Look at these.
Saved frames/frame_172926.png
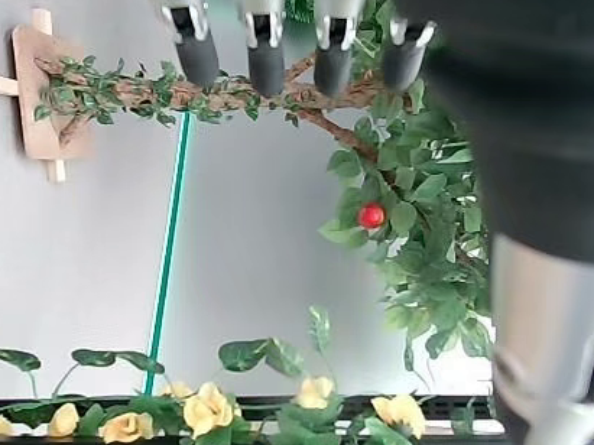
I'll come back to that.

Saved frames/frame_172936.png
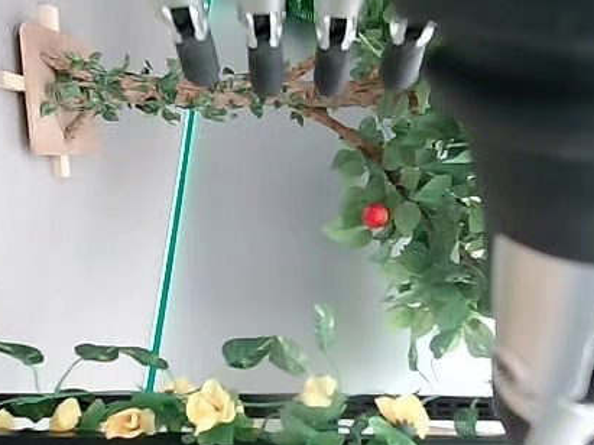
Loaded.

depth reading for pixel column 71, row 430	16 cm
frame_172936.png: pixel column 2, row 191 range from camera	71 cm
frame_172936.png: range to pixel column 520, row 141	6 cm
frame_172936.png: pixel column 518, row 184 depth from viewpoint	6 cm
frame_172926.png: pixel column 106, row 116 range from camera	84 cm
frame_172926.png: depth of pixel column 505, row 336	7 cm
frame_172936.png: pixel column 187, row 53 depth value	16 cm
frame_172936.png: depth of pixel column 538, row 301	6 cm
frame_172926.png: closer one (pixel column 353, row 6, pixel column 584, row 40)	pixel column 584, row 40
